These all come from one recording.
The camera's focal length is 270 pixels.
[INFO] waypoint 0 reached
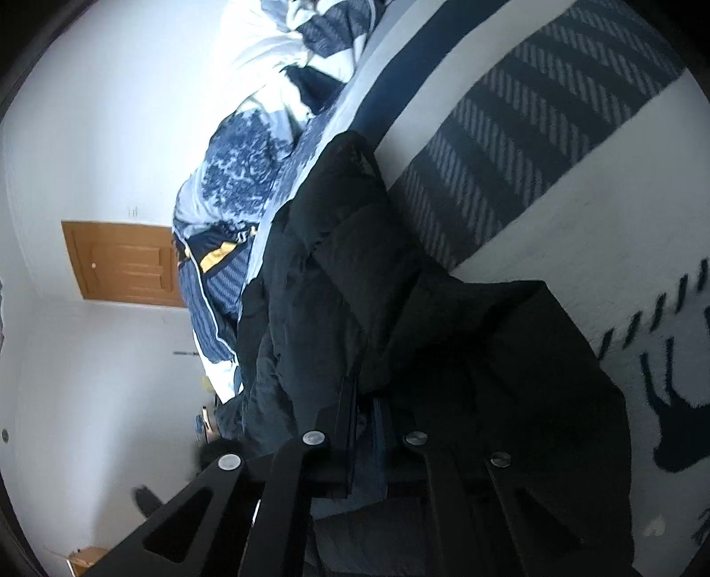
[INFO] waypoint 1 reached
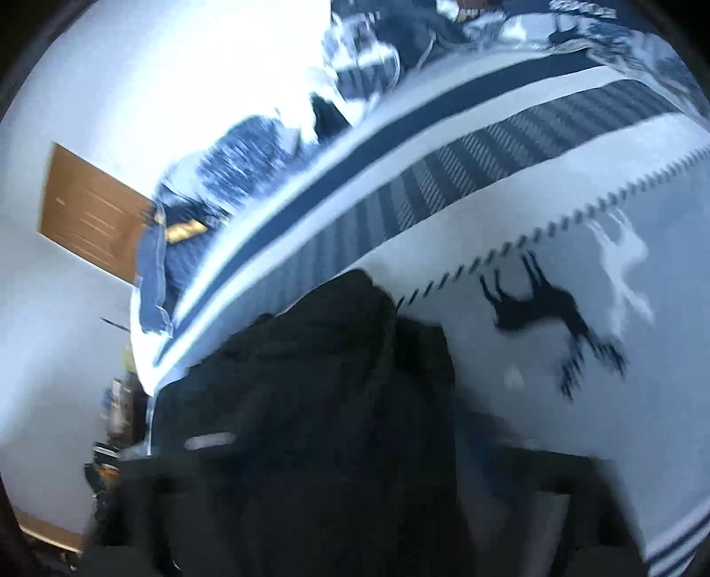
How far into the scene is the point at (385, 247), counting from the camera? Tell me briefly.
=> Depth: 25.2 cm.
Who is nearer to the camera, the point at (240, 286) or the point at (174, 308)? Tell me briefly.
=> the point at (240, 286)
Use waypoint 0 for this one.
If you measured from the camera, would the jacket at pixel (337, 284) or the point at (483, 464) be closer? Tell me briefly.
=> The point at (483, 464).
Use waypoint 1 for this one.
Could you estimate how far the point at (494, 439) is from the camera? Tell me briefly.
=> 13.3 cm.
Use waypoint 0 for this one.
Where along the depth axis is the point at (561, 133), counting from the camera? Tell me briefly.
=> Somewhere near 8.2 cm.
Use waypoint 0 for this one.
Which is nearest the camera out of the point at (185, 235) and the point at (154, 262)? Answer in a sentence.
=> The point at (185, 235) is nearer the lens.
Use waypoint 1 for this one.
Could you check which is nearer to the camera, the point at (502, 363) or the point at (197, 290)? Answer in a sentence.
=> That's the point at (502, 363).
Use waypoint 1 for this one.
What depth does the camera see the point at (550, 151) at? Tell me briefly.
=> Somewhere near 17.1 cm.
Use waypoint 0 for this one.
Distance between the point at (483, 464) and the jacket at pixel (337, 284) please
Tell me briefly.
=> Best guess: 11.5 cm.
